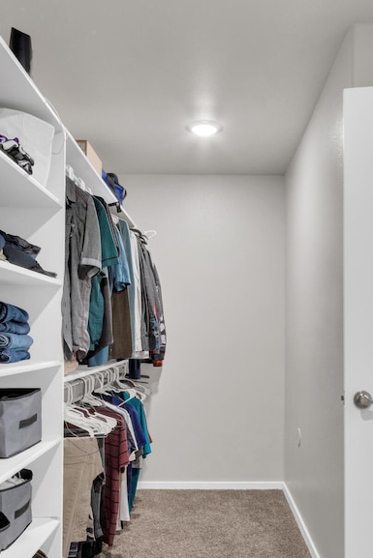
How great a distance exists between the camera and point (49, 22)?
256cm

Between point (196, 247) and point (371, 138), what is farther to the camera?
point (196, 247)

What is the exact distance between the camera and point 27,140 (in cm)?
222

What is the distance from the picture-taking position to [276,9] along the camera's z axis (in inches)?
94.7

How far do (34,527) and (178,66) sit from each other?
6.99 ft

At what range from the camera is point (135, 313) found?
10.9 ft

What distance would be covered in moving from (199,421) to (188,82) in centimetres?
267

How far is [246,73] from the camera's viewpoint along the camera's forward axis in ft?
9.82

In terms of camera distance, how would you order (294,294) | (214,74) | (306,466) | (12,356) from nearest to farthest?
(12,356), (214,74), (306,466), (294,294)

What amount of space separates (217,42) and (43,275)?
132cm

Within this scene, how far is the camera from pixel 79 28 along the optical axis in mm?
2599

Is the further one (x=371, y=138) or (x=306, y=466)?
(x=306, y=466)

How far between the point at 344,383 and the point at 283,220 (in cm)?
280

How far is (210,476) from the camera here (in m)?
4.68

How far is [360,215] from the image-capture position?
7.25 feet

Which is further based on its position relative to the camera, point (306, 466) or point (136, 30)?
point (306, 466)

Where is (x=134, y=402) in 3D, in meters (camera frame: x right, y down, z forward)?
(-0.32, 0.77, 3.72)

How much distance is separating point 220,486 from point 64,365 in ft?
8.60

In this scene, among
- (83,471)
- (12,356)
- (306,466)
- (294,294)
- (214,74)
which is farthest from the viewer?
(294,294)

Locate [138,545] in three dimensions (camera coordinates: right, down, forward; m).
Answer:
(-0.27, 1.50, 3.33)

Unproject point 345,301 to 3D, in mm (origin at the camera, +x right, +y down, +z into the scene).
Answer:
(590, 83, 2207)

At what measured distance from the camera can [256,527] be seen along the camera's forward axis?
3650 millimetres

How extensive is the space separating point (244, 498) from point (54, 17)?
3.38 meters
